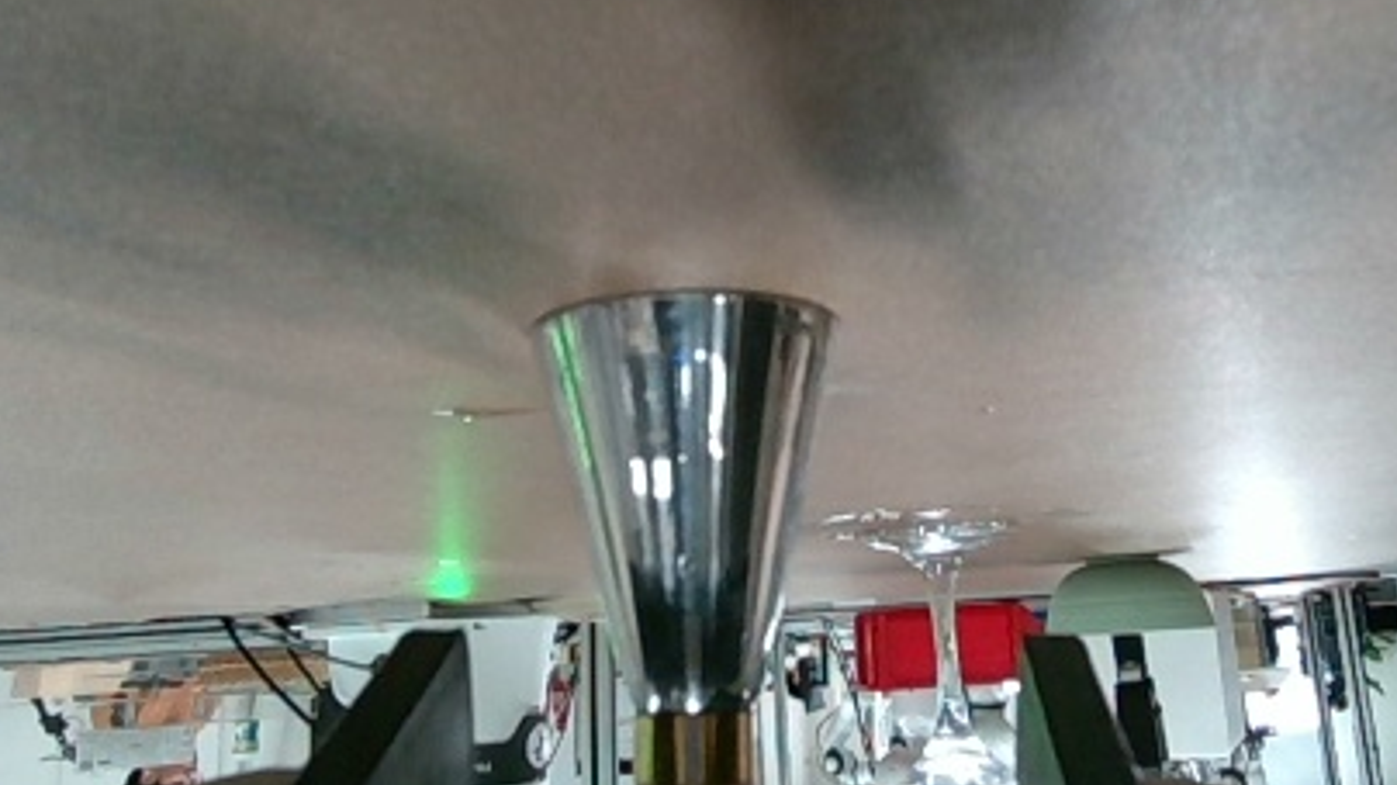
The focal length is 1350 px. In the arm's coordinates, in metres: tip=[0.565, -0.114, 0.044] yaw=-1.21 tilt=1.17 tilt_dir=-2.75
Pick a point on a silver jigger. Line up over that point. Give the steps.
Silver jigger: pixel (686, 433)
Spot straight below the gripper: (739, 743)
Error right in the image ≈ -0.004 m
Error up in the image ≈ 0.012 m
Image right, in the arm's axes = (cos(yaw), sin(yaw)) = (cos(-1.21), sin(-1.21)) = (0.353, -0.936)
Image up, in the arm's axes = (-sin(yaw), cos(yaw)) = (0.936, 0.353)
Move = error right · image right + error up · image up = -0.004 · (0.353, -0.936) + 0.012 · (0.936, 0.353) = (0.010, 0.008) m
New position = tip + move = (0.565, -0.114) + (0.010, 0.008) = (0.575, -0.106) m
Distance to move = √(0.010² + 0.008²) = 0.013 m
Lined up before moving (within 0.02 m)? 0.013 < 0.02, so yes
